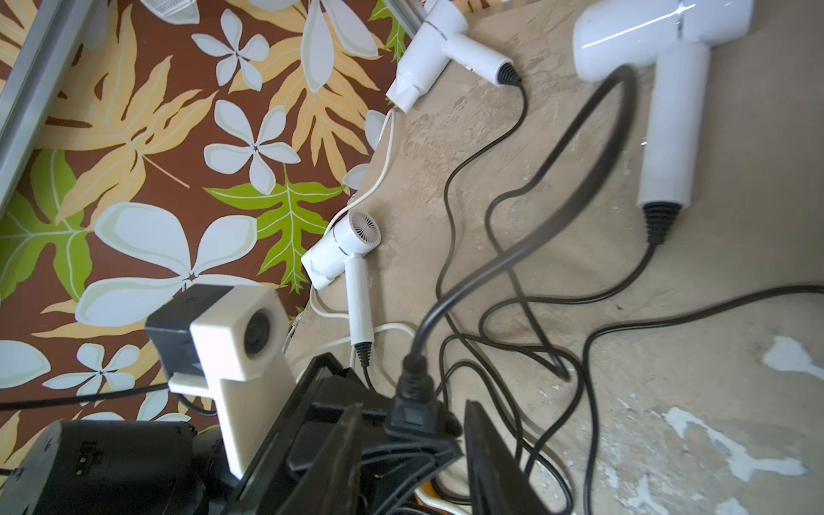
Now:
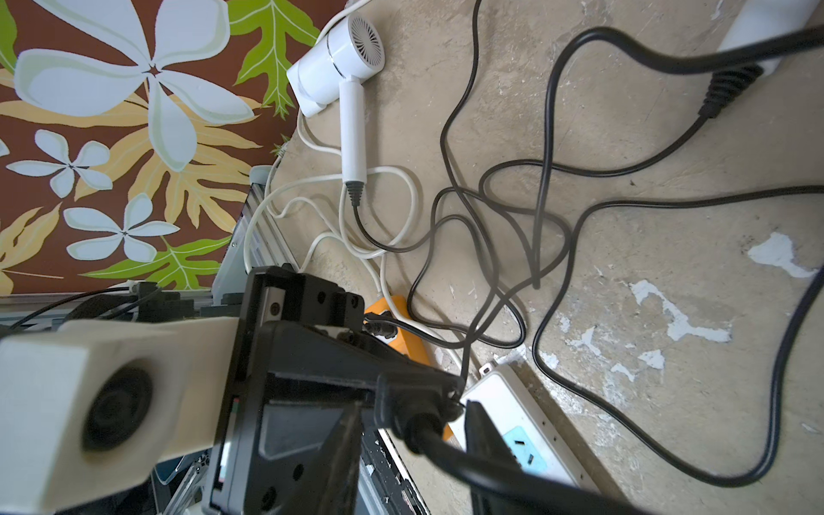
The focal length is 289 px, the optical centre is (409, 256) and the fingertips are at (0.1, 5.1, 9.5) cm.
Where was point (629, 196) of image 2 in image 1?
[621, 320]
